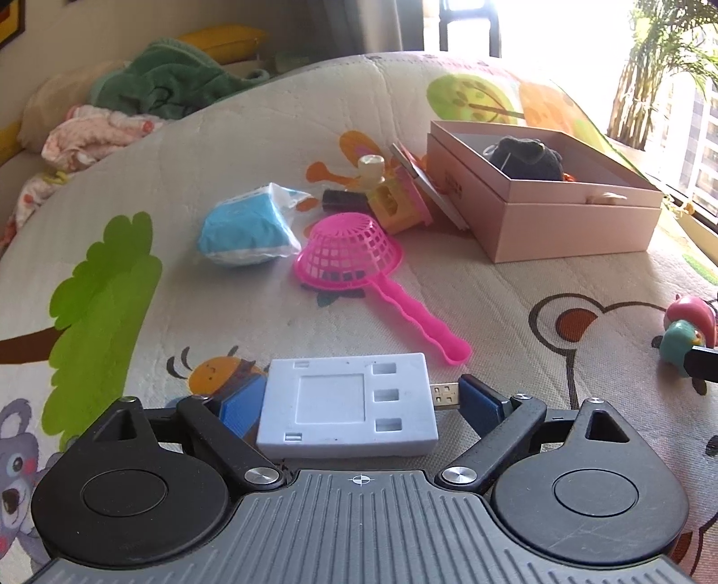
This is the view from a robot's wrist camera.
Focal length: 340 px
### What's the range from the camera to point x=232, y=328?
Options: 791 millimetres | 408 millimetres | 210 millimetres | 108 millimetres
210 millimetres

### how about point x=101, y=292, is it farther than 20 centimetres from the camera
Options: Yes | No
Yes

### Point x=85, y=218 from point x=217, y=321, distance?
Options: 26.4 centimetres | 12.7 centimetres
26.4 centimetres

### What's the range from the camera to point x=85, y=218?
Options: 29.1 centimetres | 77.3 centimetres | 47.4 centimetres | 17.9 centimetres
29.1 centimetres

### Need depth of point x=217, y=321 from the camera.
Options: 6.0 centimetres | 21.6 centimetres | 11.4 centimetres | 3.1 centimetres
21.6 centimetres

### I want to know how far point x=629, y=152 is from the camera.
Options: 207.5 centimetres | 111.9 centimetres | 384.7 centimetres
111.9 centimetres

